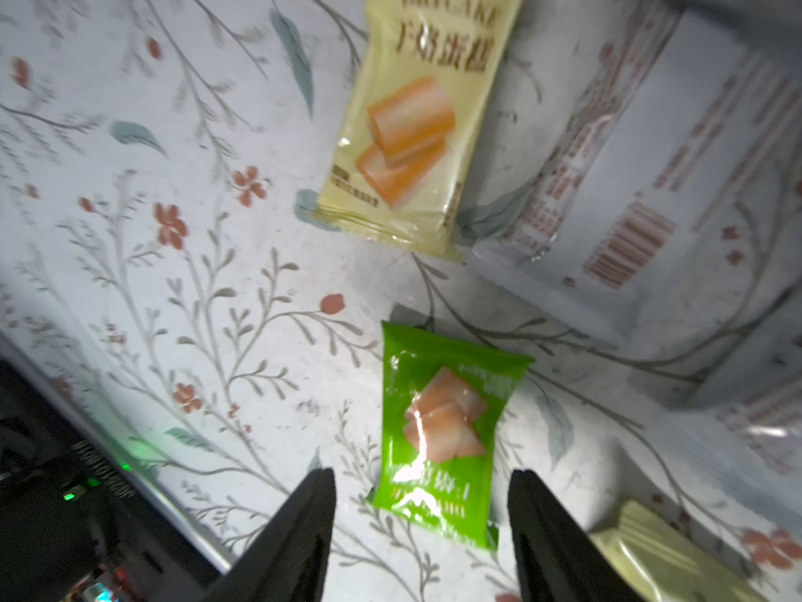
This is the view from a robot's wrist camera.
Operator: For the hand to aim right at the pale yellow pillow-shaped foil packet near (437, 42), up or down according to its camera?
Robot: From the wrist cam's viewpoint, getting the tool on the pale yellow pillow-shaped foil packet near (437, 42) means going up.
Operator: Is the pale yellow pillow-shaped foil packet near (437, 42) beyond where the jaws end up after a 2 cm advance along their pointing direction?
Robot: Yes
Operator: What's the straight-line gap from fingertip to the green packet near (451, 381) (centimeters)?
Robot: The distance separating the green packet near (451, 381) from the fingertips is 2.9 cm.
